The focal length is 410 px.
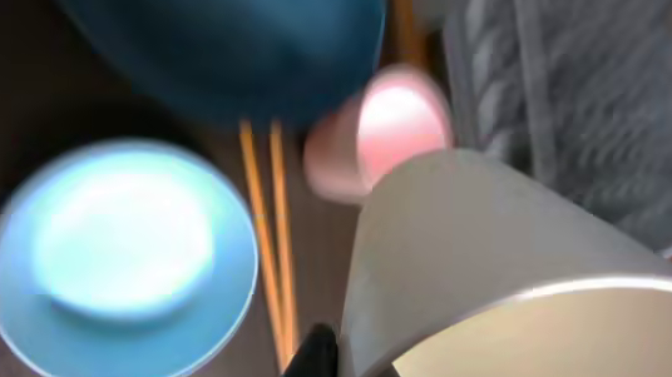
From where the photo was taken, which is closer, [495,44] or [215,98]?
[215,98]

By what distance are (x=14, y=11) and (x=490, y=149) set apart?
32.3 centimetres

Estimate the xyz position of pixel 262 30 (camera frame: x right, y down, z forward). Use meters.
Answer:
(-0.050, -0.108, 0.280)

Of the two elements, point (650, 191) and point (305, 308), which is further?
point (650, 191)

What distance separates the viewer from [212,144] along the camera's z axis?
0.870 ft

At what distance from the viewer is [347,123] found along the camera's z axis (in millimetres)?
235

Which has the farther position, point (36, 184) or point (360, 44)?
point (360, 44)

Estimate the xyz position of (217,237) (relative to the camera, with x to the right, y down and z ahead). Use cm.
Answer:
(-7.2, 3.0, 24.8)

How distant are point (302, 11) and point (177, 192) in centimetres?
15.5

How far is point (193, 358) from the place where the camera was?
211 mm

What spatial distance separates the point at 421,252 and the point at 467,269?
1.1 centimetres

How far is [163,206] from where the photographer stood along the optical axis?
0.242 metres

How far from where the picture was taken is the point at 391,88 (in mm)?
238

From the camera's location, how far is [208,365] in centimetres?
25.7

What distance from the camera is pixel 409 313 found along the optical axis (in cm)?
6.1

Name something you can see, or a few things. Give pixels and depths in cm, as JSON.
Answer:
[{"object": "white cup", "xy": [497, 274], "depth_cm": 5.7}]

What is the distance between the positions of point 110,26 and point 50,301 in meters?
0.145

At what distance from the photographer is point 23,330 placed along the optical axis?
0.177 meters
